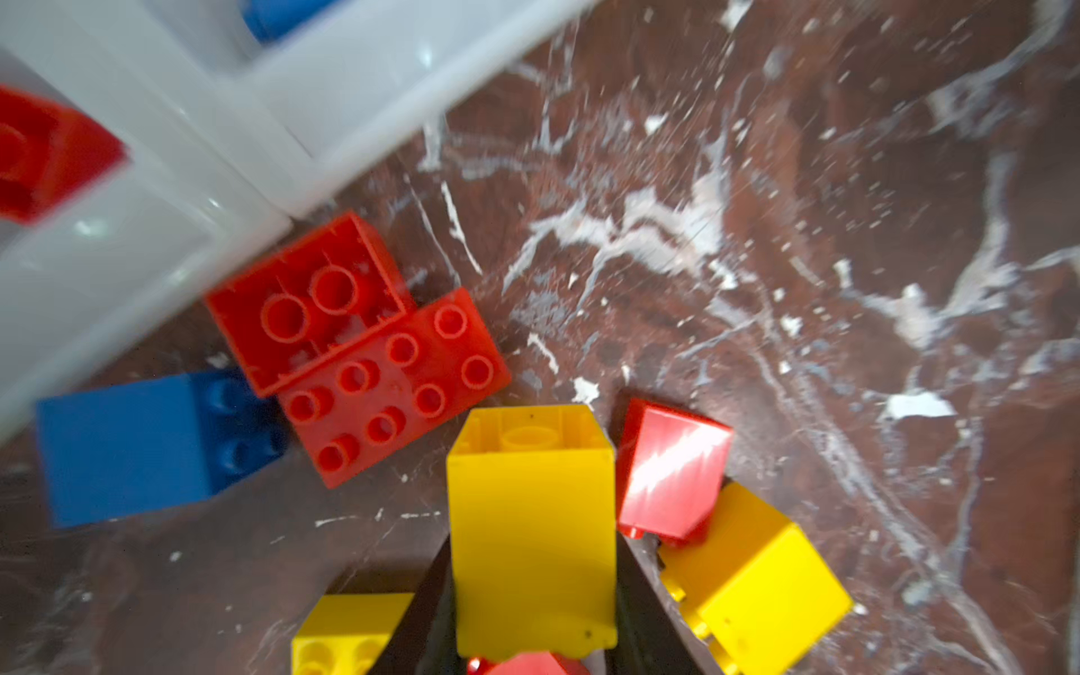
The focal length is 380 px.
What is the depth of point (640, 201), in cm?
13.9
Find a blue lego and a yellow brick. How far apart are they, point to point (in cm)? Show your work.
Blue lego: pixel (144, 446), depth ≈ 9.9 cm
Yellow brick: pixel (530, 462), depth ≈ 7.2 cm
Difference across the image ≈ 10.2 cm
Depth difference = 9.9 - 7.2 = 2.7 cm
Distance = sqrt(difference across the image^2 + depth difference^2) = sqrt(10.2^2 + 2.7^2) = 10.6 cm
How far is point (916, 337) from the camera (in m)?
0.149
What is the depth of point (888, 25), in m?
0.145
